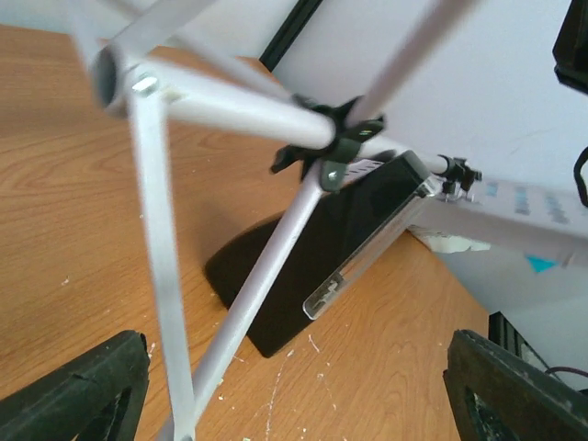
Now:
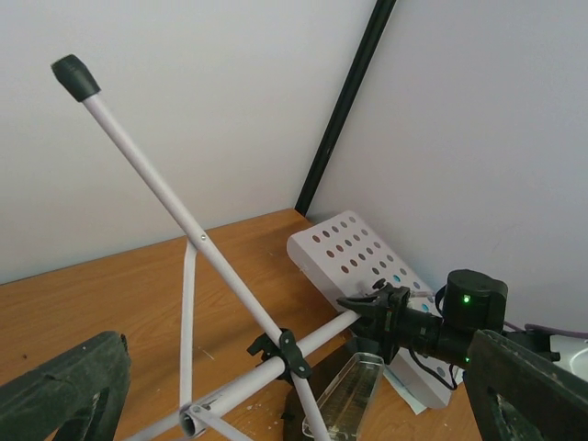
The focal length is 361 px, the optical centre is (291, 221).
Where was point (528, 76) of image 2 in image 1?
out of view
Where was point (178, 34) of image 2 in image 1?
out of view
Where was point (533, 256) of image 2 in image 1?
[551, 171]
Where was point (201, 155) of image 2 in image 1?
out of view
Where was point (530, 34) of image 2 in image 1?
out of view
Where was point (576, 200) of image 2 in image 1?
out of view
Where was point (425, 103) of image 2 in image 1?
out of view
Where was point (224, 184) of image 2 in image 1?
out of view
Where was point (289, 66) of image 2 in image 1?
out of view
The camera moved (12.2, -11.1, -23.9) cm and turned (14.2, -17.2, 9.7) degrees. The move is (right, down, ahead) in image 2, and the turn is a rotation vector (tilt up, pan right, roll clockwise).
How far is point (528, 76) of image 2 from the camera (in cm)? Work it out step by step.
Match in image 1: out of view, so can't triangulate
Depth by eye ~ 65.7 cm
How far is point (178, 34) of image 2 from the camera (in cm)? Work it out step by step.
Match in image 1: out of view, so can't triangulate
Depth by eye ~ 53.5 cm
